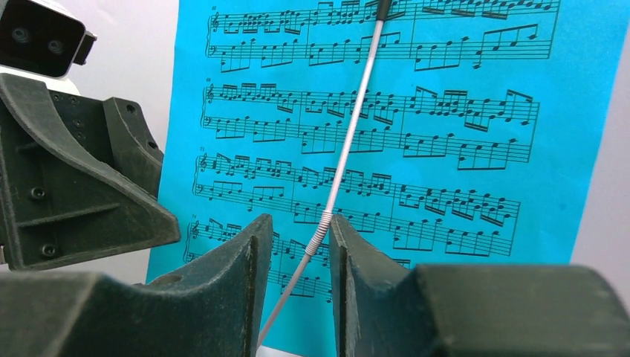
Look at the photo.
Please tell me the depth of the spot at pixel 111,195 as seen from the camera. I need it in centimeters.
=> 16.3 cm
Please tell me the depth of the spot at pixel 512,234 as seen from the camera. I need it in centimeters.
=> 12.7 cm
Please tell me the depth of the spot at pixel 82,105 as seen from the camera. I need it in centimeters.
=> 19.7 cm
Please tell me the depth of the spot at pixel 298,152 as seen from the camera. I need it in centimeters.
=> 16.2 cm
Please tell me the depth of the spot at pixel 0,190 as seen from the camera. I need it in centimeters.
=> 15.9 cm
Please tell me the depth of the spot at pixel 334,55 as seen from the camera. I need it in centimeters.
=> 15.1 cm
